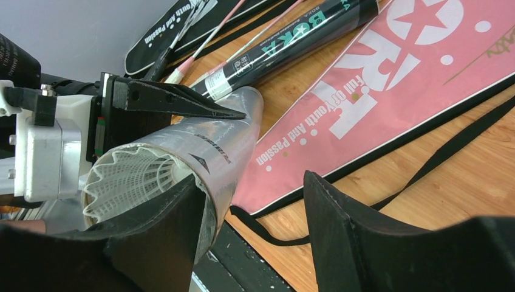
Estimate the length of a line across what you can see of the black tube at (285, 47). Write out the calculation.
Physical size ≈ 5.4 cm
Edges: (277, 32), (292, 59)
Size in the image = sqrt((292 - 277)^2 + (59 - 32)^2) = 31 px
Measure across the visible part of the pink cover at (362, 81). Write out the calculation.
Physical size ≈ 17.4 cm
Edges: (344, 48), (393, 139)
Size in the image = sqrt((393 - 344)^2 + (139 - 48)^2) = 103 px
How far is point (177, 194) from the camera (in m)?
0.104
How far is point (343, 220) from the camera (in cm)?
7.9
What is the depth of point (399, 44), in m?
0.413
